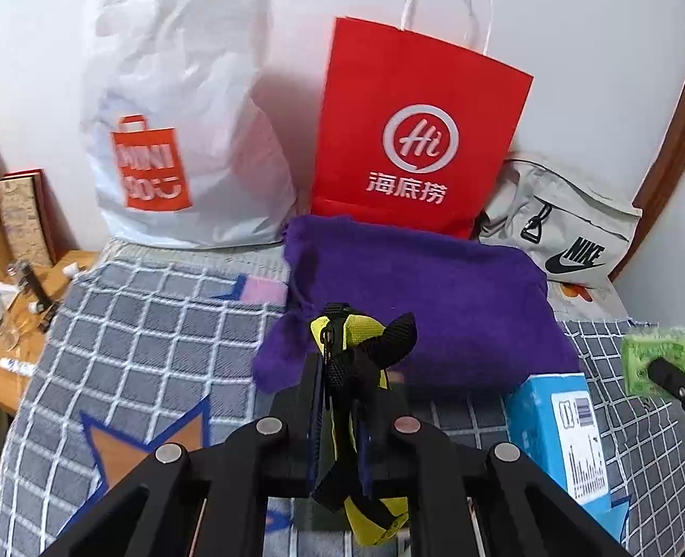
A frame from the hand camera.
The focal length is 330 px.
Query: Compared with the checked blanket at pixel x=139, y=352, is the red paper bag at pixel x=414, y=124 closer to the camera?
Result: No.
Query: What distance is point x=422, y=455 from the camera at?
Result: 63 mm.
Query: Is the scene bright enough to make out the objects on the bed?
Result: Yes, the scene is well lit and the objects are easy to make out.
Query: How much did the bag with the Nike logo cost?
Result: Can't tell from the photo
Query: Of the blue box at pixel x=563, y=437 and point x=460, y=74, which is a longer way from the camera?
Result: Point x=460, y=74.
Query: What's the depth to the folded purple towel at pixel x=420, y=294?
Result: 382 mm.
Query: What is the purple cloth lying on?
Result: The bed
